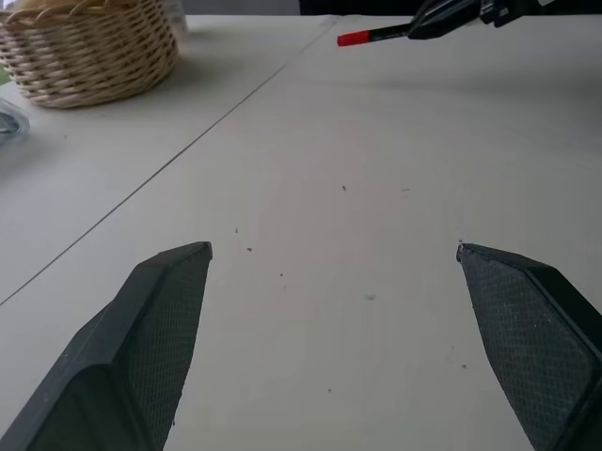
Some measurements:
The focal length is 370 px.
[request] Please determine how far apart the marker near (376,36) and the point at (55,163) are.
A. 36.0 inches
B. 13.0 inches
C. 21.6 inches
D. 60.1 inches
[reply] B
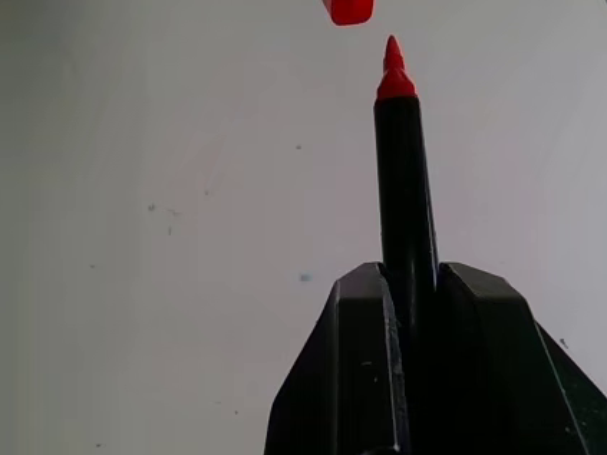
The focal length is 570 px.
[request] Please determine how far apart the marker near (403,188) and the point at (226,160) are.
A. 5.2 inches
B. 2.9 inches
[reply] A
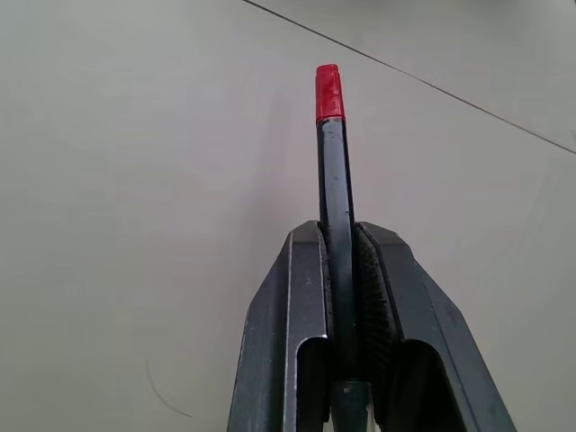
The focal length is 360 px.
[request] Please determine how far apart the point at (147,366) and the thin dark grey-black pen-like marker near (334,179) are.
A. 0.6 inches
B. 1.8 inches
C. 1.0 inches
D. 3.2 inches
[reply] D
